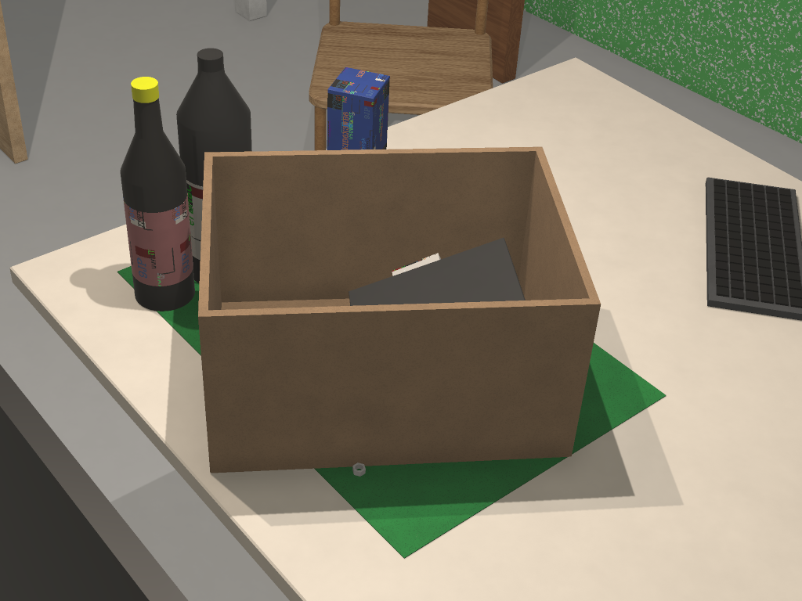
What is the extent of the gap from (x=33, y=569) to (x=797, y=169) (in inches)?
117.44

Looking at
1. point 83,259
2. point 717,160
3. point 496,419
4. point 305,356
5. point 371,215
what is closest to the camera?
point 305,356

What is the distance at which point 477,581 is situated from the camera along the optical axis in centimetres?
120.4

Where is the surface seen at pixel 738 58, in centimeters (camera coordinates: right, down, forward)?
(104.3, -75.0, 371.4)

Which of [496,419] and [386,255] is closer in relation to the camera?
[496,419]

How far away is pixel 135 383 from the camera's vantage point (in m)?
1.407

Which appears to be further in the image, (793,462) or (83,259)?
(83,259)

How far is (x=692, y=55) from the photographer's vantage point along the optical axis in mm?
3838

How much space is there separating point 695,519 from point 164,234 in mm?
691

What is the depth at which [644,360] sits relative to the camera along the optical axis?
1481mm

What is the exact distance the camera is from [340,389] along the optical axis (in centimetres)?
124.2

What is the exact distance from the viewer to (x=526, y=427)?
130.7cm

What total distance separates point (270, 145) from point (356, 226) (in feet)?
6.892

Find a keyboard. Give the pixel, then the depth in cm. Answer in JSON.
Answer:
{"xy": [753, 249], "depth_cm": 164.7}

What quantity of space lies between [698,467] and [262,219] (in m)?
0.585

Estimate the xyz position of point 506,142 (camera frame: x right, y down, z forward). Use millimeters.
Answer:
(164, -247, 1870)

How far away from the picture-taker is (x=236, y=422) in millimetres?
1257

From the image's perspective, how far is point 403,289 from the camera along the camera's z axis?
1.392 m
